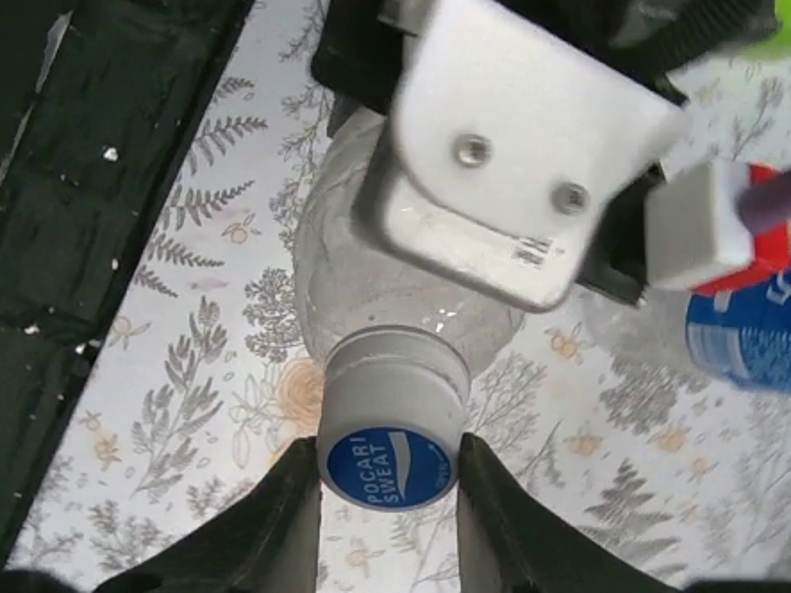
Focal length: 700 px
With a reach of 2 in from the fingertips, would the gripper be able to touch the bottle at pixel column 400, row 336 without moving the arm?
yep
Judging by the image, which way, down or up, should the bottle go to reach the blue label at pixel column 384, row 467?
down
